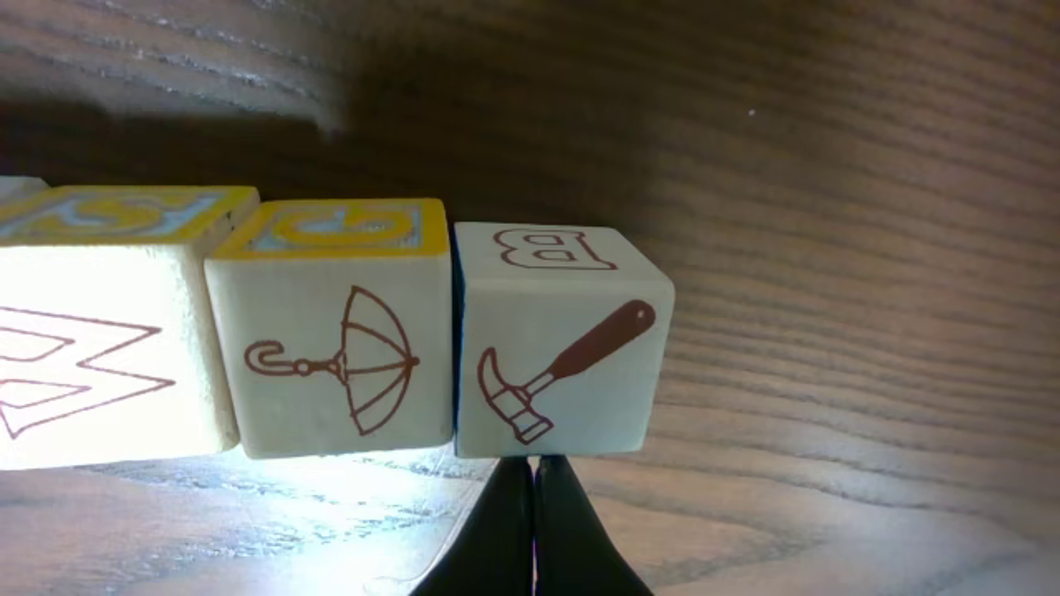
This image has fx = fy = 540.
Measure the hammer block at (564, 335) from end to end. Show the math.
Real span ~ 3.8 cm
Edges: (564, 227), (564, 452)
Span in the image = 452 - 227 = 225 px
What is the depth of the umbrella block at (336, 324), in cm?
6.8
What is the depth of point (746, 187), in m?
0.105
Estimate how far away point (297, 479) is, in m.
0.115
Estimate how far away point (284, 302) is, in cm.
6.7
